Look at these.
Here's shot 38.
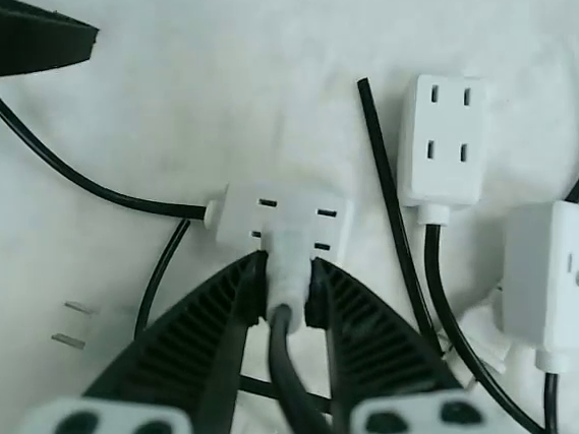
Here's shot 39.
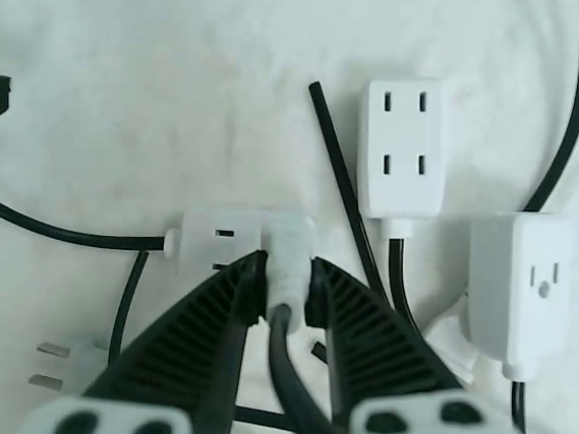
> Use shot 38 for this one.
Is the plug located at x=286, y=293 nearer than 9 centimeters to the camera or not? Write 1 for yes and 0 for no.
0
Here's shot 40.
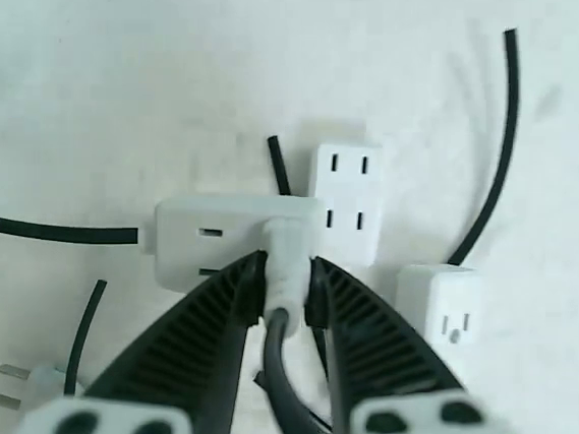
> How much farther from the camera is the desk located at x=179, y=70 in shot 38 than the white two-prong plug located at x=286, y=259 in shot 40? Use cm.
8.4 centimeters
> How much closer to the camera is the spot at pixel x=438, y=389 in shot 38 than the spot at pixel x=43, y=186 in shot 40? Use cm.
12.6 centimeters
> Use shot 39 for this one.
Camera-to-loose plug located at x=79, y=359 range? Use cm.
approximately 18.7 centimeters
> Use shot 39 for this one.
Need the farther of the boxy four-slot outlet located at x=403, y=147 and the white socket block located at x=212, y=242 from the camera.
the white socket block
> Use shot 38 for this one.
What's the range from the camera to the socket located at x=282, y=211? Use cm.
approximately 17.5 centimeters
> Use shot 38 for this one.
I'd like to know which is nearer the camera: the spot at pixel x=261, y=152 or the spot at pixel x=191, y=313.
the spot at pixel x=191, y=313
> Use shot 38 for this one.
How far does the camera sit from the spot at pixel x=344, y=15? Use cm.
approximately 20.8 centimeters
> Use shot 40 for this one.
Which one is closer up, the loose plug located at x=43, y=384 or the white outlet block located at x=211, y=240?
the white outlet block
